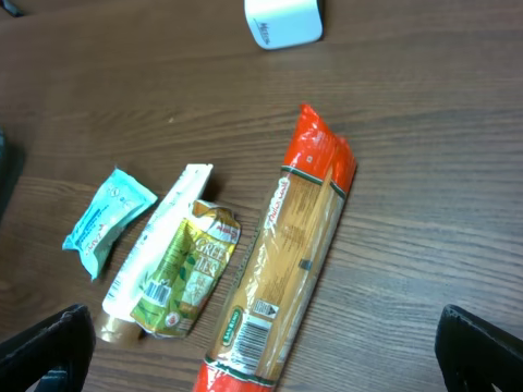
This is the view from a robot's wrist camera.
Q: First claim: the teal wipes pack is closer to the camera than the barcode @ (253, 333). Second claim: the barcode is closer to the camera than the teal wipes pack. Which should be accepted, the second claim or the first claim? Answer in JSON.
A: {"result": "the second claim"}
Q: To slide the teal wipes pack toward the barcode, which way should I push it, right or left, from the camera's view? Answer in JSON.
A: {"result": "right"}
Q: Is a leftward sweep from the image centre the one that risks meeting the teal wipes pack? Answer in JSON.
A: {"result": "yes"}
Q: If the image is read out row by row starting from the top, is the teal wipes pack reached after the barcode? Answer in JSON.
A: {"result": "no"}
